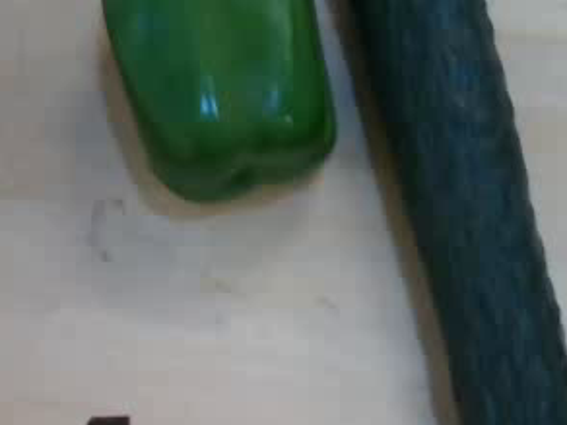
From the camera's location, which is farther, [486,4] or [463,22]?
[486,4]

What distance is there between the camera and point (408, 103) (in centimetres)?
33.5

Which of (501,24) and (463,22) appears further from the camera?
(501,24)

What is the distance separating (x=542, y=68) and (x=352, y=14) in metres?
0.06

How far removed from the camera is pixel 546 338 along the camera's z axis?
326mm

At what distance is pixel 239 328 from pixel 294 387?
0.081ft

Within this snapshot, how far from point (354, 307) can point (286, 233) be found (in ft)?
0.10

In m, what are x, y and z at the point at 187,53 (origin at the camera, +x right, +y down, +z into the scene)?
(-0.027, -0.044, 0.325)

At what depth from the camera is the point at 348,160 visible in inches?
14.85

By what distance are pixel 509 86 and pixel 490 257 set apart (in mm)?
74

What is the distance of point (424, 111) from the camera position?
0.33m

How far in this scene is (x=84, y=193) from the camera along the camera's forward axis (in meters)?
0.38

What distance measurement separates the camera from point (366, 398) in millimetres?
360

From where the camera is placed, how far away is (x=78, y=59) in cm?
39.1

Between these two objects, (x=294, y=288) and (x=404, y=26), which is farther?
(x=294, y=288)

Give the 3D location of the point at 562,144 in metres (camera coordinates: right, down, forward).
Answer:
(0.085, -0.021, 0.373)

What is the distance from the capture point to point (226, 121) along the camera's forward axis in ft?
1.07

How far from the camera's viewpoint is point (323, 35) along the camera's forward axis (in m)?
0.38

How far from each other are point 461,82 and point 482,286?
0.06 m

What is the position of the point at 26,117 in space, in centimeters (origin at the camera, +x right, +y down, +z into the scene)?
(-8.6, -3.2, 38.8)

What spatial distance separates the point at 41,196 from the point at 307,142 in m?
0.10
